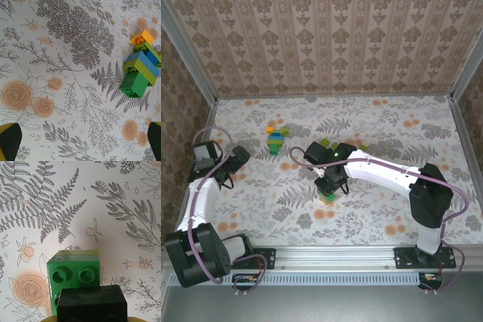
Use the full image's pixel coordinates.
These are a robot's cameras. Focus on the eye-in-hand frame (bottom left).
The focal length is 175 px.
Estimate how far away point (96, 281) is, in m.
0.096
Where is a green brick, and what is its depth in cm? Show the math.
Pixel: (74, 275)
Opposite edges: (48, 283), (100, 278)
Size in the image = √((100 - 48)² + (283 - 278)²) = 52 px
Actual size ≈ 2.9 cm
Distance = focal length × actual size / size in the image = 175 × 2.9 / 52 = 9.8 cm
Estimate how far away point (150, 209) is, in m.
0.167
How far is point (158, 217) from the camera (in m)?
0.169
